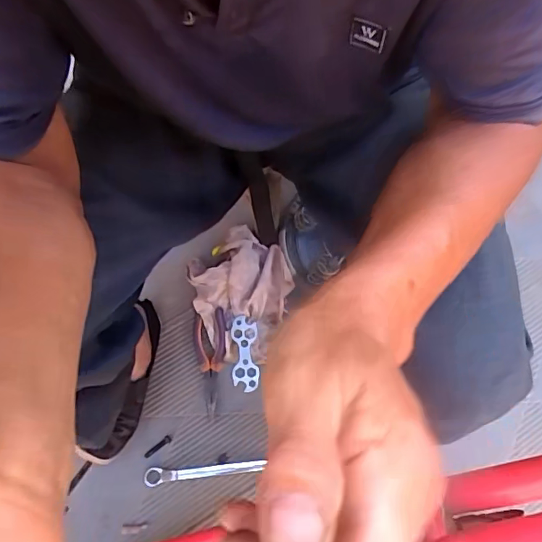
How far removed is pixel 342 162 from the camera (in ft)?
1.484

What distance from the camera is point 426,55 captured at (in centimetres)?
29.1

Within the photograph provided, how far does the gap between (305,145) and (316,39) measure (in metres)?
0.227

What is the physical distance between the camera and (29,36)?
0.236 metres

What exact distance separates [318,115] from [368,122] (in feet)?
0.206

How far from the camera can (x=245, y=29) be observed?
280 mm

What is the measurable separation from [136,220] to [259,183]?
17.0cm

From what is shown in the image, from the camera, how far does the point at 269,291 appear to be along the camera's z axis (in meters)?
0.808

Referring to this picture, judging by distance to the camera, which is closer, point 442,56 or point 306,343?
point 306,343

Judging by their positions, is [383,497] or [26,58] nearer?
[383,497]

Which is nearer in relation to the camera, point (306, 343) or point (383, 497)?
point (383, 497)

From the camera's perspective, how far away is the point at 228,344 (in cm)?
79.8

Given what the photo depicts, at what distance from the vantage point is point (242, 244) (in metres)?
0.784

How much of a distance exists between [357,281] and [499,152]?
149 millimetres

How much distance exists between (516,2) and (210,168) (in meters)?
0.296

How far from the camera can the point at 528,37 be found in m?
0.249

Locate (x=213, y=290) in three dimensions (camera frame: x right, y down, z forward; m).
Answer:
(-0.097, 0.033, 0.786)

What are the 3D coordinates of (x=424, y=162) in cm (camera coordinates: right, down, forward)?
(9.7, -6.9, 29.6)

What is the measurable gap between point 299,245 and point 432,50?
53.8 cm

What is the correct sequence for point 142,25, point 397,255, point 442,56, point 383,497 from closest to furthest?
1. point 383,497
2. point 397,255
3. point 142,25
4. point 442,56

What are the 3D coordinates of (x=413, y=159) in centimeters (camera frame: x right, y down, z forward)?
(9.4, -7.4, 30.9)

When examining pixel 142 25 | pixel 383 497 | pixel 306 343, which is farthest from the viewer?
pixel 142 25

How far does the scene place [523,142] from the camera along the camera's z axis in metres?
0.299
